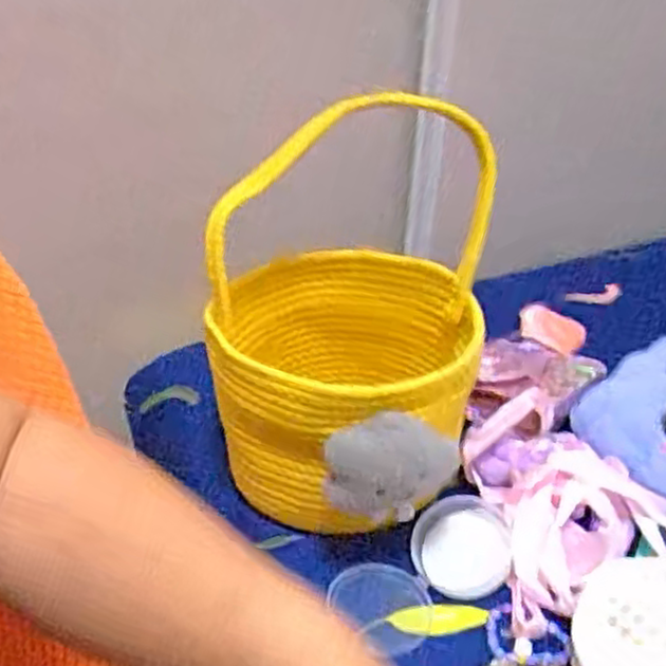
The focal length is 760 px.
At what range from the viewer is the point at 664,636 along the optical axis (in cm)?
49.0

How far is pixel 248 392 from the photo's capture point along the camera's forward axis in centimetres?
61.1

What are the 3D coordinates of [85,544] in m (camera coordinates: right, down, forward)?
(-0.094, 0.080, 0.272)

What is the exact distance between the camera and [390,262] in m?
0.717

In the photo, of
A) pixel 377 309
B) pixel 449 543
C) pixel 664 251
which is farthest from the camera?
pixel 664 251

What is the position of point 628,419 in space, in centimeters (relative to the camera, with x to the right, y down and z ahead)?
(25.5, 8.1, 68.1)

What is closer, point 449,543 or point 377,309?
point 449,543

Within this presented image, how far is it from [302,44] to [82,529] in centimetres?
93.3

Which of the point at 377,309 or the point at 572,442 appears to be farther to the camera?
the point at 377,309

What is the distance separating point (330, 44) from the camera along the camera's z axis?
116.5 cm

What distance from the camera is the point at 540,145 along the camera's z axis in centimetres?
156.4

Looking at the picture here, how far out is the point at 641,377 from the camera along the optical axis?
74.5 centimetres

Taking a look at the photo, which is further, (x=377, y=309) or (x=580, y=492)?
(x=377, y=309)

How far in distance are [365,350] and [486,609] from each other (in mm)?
282

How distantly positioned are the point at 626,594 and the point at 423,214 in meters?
0.835

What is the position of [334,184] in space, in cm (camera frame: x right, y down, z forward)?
(-0.4, -22.7, 129.1)

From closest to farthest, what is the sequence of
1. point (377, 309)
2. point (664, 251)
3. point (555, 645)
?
point (555, 645)
point (377, 309)
point (664, 251)

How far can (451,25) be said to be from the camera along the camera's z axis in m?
1.125

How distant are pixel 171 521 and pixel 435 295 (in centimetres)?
47.3

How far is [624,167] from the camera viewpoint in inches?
62.81

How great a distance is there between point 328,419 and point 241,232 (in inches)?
34.11

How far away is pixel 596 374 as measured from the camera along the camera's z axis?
2.495ft

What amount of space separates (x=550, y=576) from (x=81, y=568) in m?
0.422
